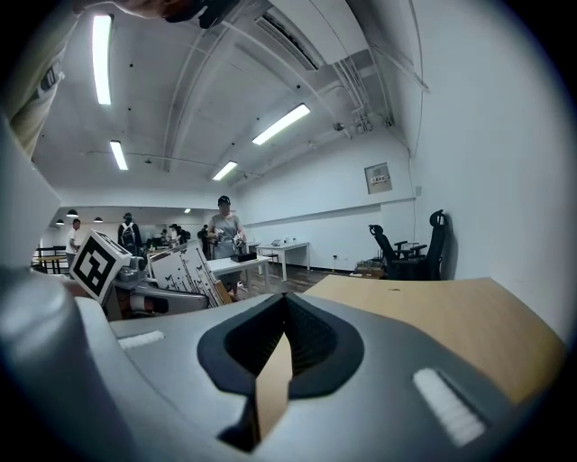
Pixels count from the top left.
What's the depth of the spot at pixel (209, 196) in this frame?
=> about 429.7 cm
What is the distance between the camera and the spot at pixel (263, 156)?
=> about 331.2 cm
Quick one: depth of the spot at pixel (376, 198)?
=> about 220.1 cm
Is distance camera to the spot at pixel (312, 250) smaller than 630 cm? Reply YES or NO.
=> YES
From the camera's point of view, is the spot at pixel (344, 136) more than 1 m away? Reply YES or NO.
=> YES
